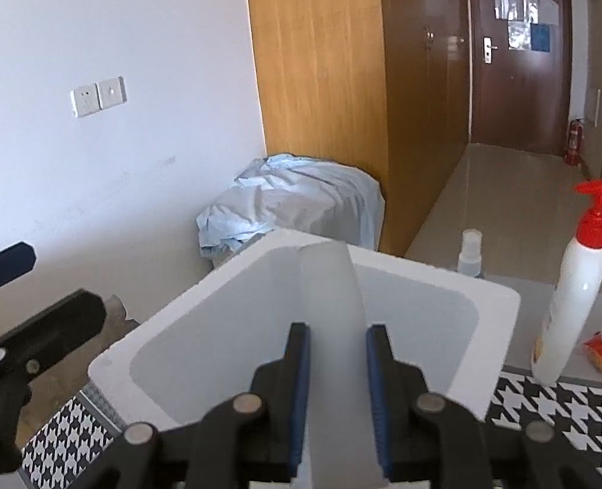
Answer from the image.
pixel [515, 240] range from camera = 1.77 m.
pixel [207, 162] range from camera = 1.34 m.
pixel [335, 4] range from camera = 1.12 m.
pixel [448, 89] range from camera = 2.20 m.
